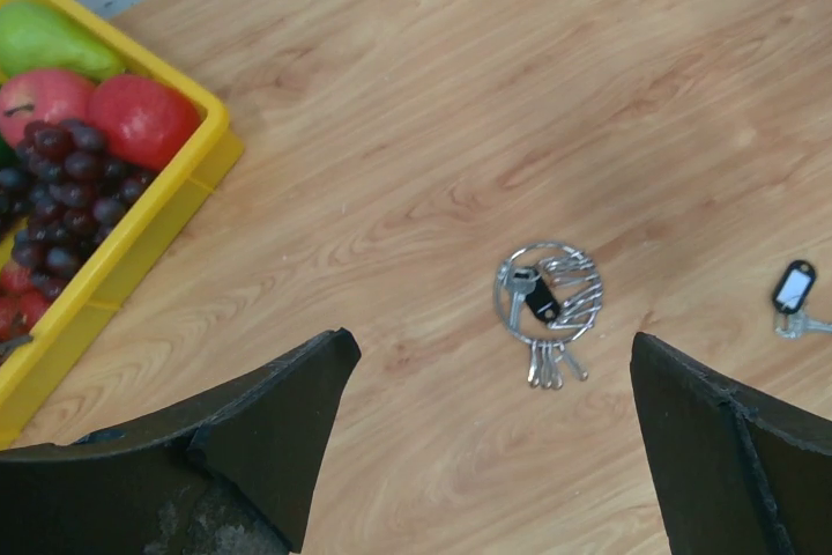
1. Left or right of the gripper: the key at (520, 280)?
right
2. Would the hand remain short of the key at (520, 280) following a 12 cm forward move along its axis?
yes
